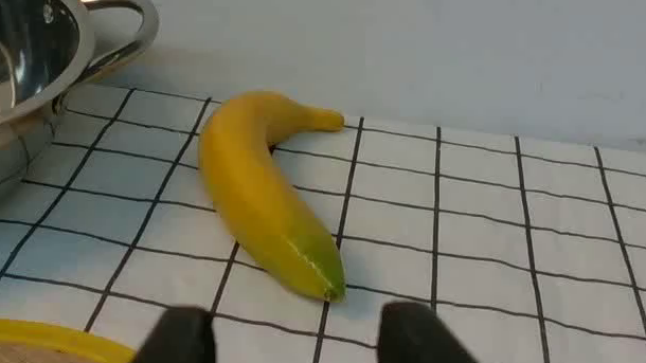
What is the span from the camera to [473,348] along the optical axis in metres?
0.433

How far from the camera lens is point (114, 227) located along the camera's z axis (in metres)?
0.478

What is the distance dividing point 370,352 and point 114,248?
0.134 m

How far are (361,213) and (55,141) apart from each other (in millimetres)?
180

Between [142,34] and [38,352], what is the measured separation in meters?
0.190

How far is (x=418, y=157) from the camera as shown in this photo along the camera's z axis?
58.7 centimetres

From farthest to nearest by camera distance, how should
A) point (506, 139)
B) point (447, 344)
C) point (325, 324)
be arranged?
point (506, 139) → point (325, 324) → point (447, 344)

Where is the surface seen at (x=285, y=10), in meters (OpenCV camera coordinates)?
(-0.023, -0.107, 0.590)

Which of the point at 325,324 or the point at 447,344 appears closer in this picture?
the point at 447,344

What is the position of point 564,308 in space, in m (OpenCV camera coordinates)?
(0.114, 0.060, 0.468)

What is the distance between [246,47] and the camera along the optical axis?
0.604m

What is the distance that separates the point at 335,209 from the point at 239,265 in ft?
0.257

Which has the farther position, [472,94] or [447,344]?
[472,94]

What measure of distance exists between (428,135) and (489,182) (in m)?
0.061

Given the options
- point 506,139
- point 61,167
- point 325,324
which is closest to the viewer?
point 325,324

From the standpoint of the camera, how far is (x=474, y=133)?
2.042ft

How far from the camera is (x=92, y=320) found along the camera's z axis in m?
0.413

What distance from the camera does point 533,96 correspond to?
610mm

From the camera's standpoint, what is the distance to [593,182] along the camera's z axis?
58.4 centimetres

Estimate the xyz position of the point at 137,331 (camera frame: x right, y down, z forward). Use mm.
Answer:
(-79, 64, 411)

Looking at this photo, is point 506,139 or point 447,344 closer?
point 447,344

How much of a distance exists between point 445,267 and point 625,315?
8.6cm

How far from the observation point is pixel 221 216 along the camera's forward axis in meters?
0.484
